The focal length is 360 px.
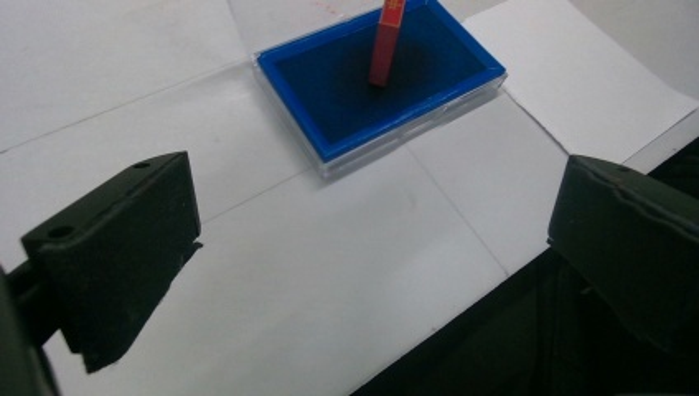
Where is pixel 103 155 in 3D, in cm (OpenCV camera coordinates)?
(-13.6, -2.3, 19.6)

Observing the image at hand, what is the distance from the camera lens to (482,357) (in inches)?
8.89

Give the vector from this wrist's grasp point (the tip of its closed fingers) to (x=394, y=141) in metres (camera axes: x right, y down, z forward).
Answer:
(0.022, -0.029, 0.103)

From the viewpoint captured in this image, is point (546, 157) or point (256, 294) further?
point (546, 157)

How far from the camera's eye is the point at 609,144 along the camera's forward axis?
22.5cm

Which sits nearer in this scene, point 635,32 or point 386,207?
point 386,207

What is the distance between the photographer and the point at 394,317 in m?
0.172

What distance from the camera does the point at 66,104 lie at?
208 mm

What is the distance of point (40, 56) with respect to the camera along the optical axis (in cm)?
22.1

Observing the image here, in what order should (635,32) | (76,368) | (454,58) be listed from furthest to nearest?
(635,32)
(454,58)
(76,368)

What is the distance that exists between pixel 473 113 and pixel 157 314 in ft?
0.687

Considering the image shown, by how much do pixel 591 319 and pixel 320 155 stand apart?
21.7cm

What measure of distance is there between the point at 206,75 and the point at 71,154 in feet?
0.288

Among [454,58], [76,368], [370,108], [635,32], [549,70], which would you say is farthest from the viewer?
[635,32]

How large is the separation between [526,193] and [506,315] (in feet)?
0.294

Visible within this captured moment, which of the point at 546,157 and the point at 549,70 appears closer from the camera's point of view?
the point at 546,157

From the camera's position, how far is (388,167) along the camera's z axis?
20.7cm

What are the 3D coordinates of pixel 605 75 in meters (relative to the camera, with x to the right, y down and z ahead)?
(0.181, -0.087, 0.251)

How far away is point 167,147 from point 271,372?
0.133 meters

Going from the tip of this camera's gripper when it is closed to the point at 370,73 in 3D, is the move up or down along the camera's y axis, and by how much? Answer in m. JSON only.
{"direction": "up", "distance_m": 0.067}

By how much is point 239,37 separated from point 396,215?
161 mm

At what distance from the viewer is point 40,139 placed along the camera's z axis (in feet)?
0.646

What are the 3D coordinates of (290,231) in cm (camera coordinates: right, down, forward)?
(-3.0, 1.7, 18.6)

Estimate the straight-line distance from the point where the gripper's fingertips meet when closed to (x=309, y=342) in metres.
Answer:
0.093

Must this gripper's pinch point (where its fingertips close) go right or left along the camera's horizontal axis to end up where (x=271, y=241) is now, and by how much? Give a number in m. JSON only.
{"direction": "left", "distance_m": 0.045}

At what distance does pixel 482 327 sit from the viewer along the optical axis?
0.765ft

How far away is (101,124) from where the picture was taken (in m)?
0.204
